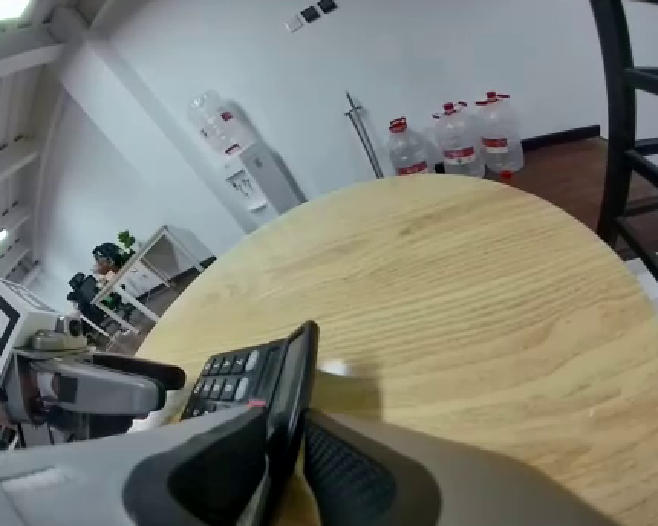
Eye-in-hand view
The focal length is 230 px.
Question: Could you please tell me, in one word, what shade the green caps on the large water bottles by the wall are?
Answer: Red

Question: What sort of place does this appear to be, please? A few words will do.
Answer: An indoor office space

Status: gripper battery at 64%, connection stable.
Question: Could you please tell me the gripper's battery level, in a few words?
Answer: It is at 64%.

Question: Does the round wooden desk at (478, 295) fall at a range of less than 20 centimeters from the camera? (Y/N)
Answer: Y.

Question: distance between the point at (394, 236) and the round wooden desk at (478, 295), in cm? Reply in plain English.
Answer: Measured in 3D, the distance from the point at (394, 236) to the round wooden desk at (478, 295) is 10.4 centimeters.

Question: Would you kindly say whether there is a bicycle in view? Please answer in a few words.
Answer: No, there isn't one.

